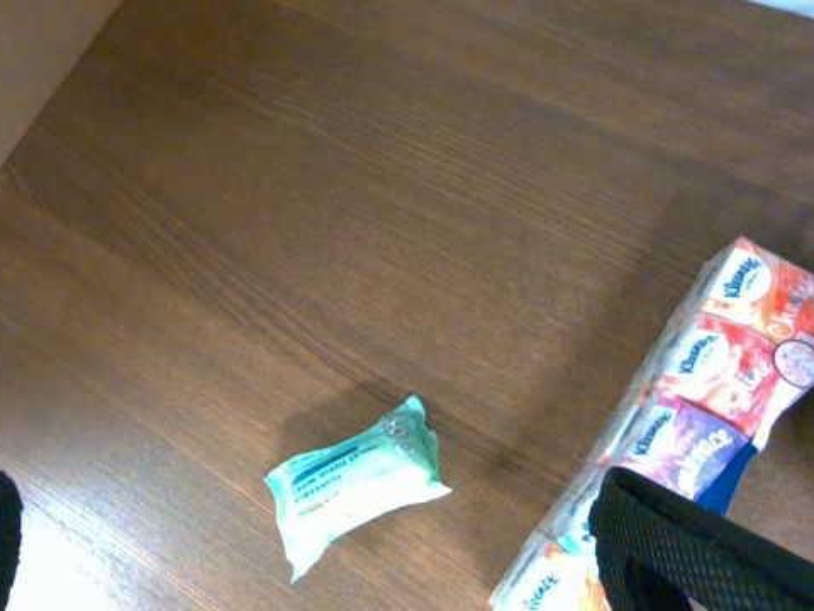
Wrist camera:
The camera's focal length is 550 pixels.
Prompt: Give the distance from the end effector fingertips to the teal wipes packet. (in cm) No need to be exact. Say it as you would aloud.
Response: Twenty-six centimetres

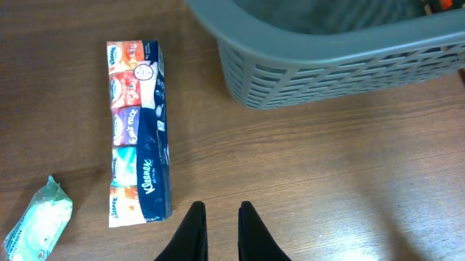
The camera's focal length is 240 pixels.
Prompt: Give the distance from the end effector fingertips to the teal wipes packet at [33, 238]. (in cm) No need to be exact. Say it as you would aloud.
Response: Thirty-six centimetres

